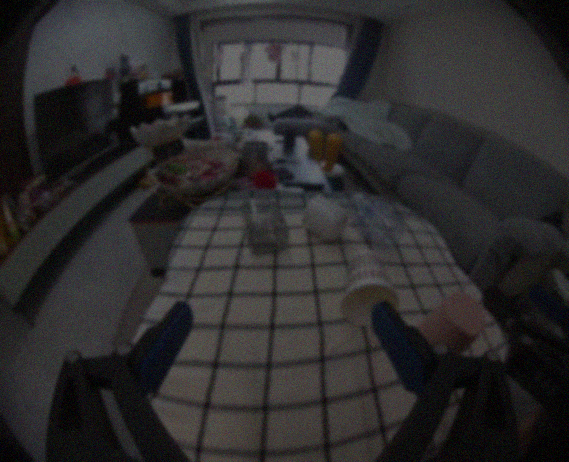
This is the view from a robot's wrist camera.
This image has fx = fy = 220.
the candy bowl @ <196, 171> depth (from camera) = 65.0 cm
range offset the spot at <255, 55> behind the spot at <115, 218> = 186.6 cm
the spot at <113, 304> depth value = 77.3 cm
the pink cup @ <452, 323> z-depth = 14.6 cm
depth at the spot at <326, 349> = 23.6 cm
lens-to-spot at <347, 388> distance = 19.5 cm
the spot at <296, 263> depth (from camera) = 35.4 cm
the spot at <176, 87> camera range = 240.4 cm
